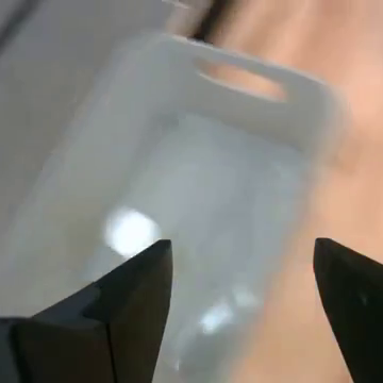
Q: Compute the x-y correction (end-effector frame, no approach) needed to point the gripper at the basket seen at (224, 128). Give it in cm. Use a full sentence.
A: Centering the claw on the basket seen at (224, 128) means moving it 0.4 cm left and 1.1 cm up.
Q: how much further does the gripper need to advance to be level with the basket seen at (224, 128)
Give it in cm. Use a full sentence.
A: Measured along the approach axis, the fingertips are short of the basket seen at (224, 128) by 18.5 cm.
